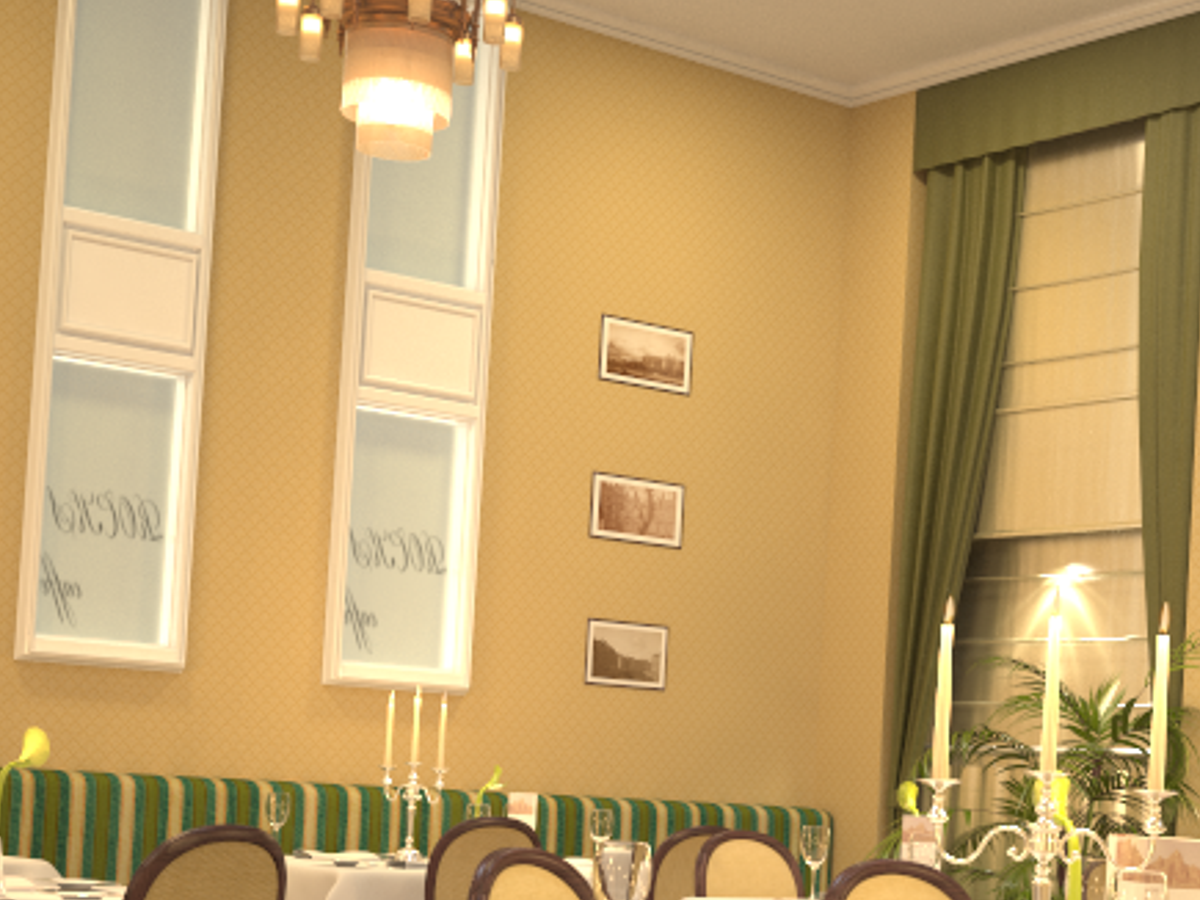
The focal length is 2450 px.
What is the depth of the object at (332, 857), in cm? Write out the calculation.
Edge pixels: (297, 858), (380, 857)
Real size: about 29.9 cm
Size in the image = sqrt((380 - 297)^2 + (858 - 857)^2) = 83 px
Depth = focal length * real size / size in the image = 2450 * 29.9 / 83 = 882.6 cm
